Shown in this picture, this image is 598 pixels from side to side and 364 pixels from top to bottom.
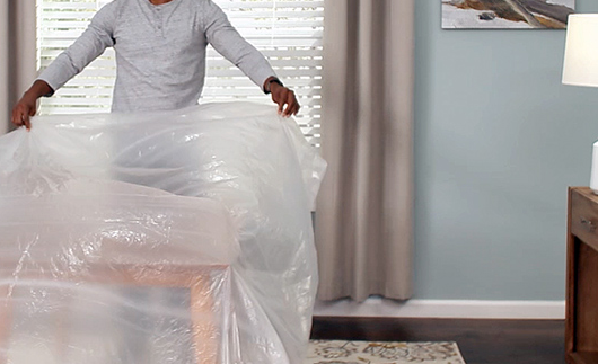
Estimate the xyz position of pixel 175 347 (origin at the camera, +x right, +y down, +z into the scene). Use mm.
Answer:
(-288, 387, 2434)

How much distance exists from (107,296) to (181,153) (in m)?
0.60

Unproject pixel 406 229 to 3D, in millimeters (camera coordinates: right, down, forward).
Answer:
(438, 193, 4361)

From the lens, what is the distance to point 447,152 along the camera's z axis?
447 cm

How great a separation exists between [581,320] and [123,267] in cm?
186

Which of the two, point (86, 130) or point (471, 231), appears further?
point (471, 231)

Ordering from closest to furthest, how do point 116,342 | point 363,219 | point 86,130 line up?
point 116,342 < point 86,130 < point 363,219

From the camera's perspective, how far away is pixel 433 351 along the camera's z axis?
3.98 meters

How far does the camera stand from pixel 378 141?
4356 mm

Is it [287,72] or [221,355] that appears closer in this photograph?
[221,355]

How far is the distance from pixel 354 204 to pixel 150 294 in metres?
2.01

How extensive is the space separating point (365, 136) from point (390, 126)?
0.12 meters

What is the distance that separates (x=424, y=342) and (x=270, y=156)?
1.40 metres

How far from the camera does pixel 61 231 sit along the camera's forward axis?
8.08ft

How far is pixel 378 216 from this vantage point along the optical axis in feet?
14.5

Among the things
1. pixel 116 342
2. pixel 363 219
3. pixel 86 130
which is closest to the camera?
pixel 116 342

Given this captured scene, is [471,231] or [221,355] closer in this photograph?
[221,355]

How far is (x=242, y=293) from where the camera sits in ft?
8.15

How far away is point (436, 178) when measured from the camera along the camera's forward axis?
4.49 meters

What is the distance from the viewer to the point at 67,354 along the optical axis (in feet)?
7.69

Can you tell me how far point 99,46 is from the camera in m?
3.45

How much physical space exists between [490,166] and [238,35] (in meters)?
1.53

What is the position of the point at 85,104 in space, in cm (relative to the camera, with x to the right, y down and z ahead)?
(-92, -33, 442)
